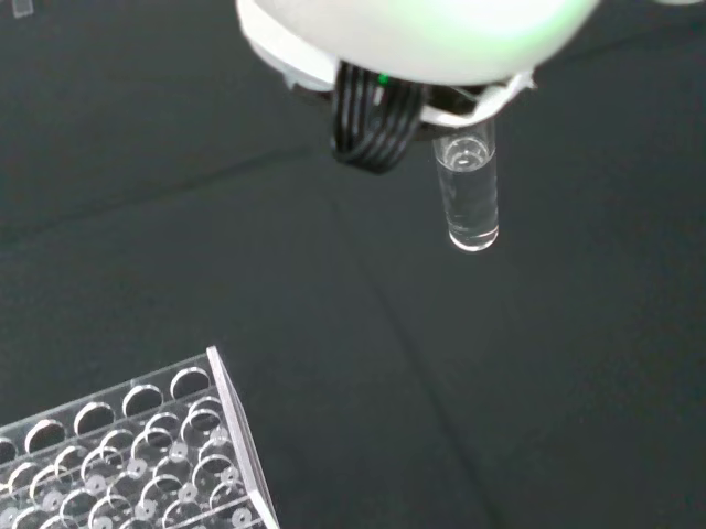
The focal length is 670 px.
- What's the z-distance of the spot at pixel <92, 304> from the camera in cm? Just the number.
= 45.8
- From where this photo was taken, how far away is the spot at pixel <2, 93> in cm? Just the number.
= 59.6
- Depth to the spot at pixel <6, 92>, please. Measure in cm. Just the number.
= 59.6
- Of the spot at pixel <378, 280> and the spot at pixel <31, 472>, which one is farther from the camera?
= spot at pixel <378, 280>
